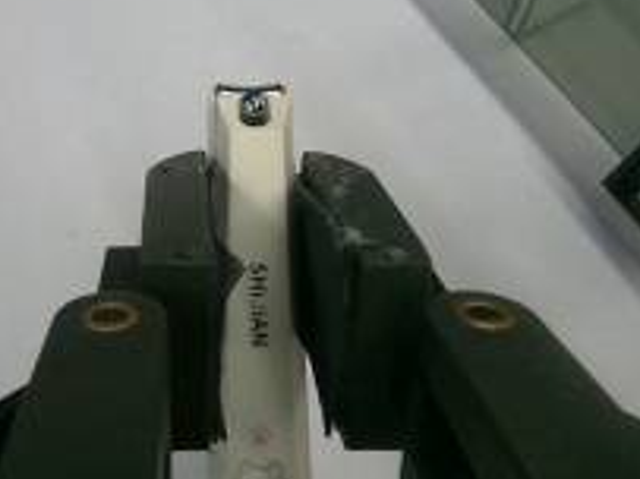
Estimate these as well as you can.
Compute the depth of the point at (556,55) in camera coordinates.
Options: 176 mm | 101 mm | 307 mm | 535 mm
176 mm
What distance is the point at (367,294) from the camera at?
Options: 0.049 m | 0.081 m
0.081 m
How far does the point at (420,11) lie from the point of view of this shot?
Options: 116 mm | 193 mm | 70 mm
193 mm
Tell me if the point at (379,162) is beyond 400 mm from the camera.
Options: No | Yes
No
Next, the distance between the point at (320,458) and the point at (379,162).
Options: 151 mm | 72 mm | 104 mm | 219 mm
72 mm
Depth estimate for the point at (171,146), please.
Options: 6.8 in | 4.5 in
6.8 in
